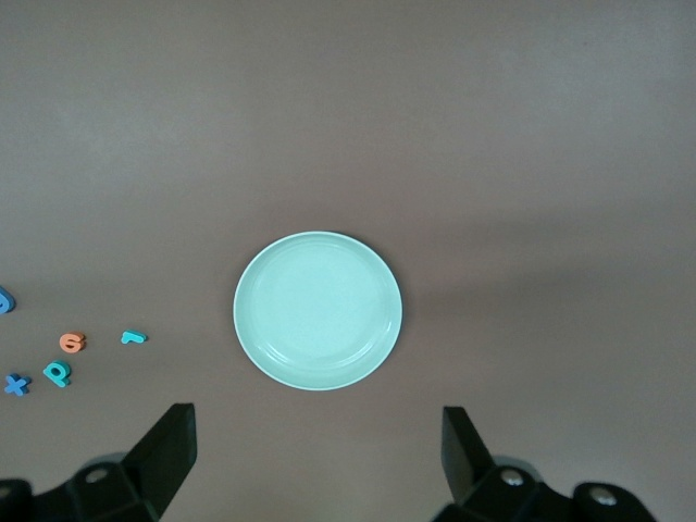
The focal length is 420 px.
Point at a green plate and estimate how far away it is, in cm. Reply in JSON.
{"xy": [318, 310], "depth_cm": 51.8}
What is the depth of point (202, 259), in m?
0.503
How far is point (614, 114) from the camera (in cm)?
47.6
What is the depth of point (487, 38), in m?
0.454
